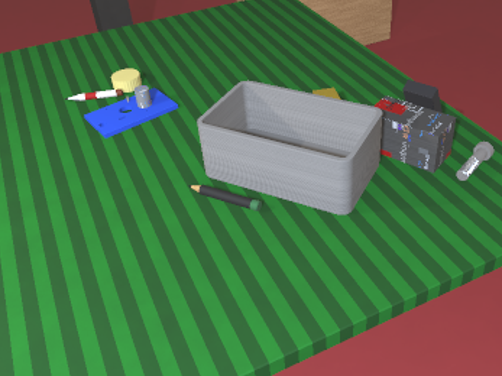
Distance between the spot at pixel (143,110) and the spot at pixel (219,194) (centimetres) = 33.1
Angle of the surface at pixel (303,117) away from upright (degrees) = 0
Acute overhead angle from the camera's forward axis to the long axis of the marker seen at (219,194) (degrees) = 57
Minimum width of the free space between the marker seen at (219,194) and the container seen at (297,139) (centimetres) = 3.2
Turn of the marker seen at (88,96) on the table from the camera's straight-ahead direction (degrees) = 87
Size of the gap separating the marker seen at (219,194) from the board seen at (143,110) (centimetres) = 24.3
